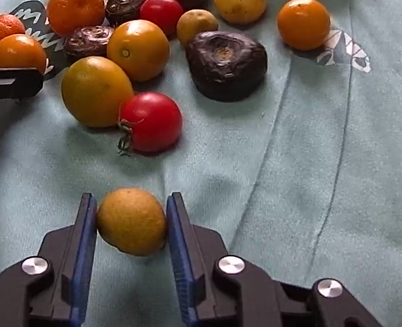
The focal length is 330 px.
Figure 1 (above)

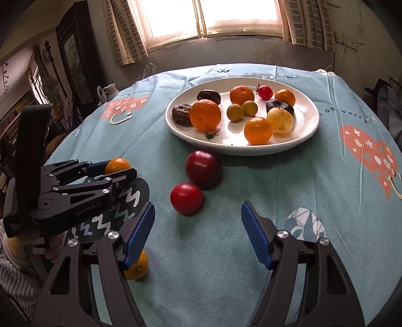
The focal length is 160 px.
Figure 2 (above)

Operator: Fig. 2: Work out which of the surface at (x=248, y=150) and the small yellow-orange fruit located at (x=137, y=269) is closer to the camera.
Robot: The small yellow-orange fruit located at (x=137, y=269).
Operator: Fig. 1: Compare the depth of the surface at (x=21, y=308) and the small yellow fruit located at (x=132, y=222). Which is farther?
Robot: The small yellow fruit located at (x=132, y=222).
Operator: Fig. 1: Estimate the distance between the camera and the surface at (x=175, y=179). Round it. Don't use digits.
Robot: Six inches.
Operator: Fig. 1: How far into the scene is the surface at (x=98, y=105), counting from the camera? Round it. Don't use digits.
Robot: Six inches.
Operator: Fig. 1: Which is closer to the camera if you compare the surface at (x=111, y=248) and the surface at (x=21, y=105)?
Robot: The surface at (x=111, y=248).
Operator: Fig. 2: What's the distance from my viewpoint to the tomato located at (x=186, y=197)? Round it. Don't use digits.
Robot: Six inches.
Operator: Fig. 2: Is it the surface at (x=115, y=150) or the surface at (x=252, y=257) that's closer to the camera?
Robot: The surface at (x=252, y=257).
